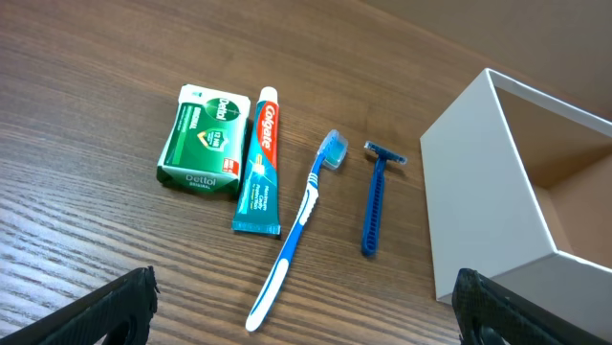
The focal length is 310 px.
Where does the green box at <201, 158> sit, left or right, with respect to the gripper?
left
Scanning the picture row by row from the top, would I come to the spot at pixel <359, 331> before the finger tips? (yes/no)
No.
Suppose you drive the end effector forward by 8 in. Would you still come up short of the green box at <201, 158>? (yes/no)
No.
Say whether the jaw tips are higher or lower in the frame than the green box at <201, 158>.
Lower.
